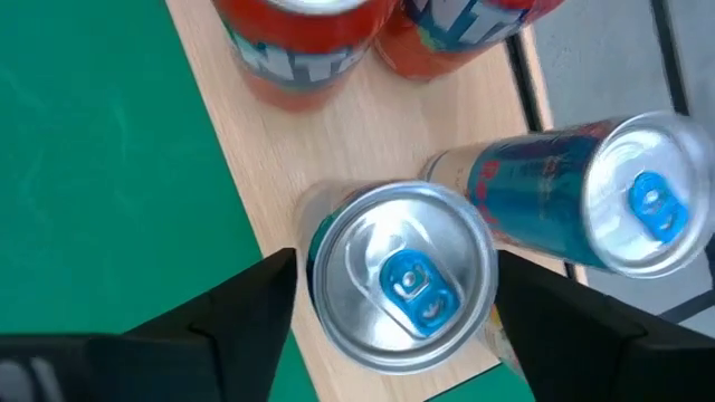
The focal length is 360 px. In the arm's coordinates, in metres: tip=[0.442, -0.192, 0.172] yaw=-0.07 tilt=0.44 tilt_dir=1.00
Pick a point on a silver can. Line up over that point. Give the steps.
Silver can: pixel (398, 255)
Going straight down, the gripper lands at: (395, 264)
Offset right in the image ≈ -0.004 m
Offset up in the image ≈ 0.005 m
Image right, in the arm's axes = (cos(yaw), sin(yaw)) = (cos(-0.07), sin(-0.07)) = (0.998, -0.070)
Image up, in the arm's axes = (-sin(yaw), cos(yaw)) = (0.070, 0.998)
Move = offset right × image right + offset up × image up = -0.004 × (0.998, -0.070) + 0.005 × (0.070, 0.998) = (-0.004, 0.005) m
Goal = tip + move = (0.442, -0.192) + (-0.004, 0.005) = (0.438, -0.187) m
Distance to move = √((-0.004)² + 0.005²) = 0.006 m
Lined up already (within 0.02 m)? 0.006 < 0.02, so yes
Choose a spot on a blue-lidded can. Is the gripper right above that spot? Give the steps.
Blue-lidded can: pixel (589, 193)
Going straight down, the gripper lands at: (395, 264)
Offset right in the image ≈ 0.057 m
Offset up in the image ≈ 0.022 m
Image right, in the arm's axes = (cos(yaw), sin(yaw)) = (cos(-0.07), sin(-0.07)) = (0.998, -0.070)
Image up, in the arm's axes = (-sin(yaw), cos(yaw)) = (0.070, 0.998)
Move = offset right × image right + offset up × image up = 0.057 × (0.998, -0.070) + 0.022 × (0.070, 0.998) = (0.058, 0.018) m
Goal = tip + move = (0.442, -0.192) + (0.058, 0.018) = (0.500, -0.174) m
Distance to move = √(0.058² + 0.018²) = 0.061 m
Lined up (within 0.02 m)? 0.061 ≥ 0.02, so no
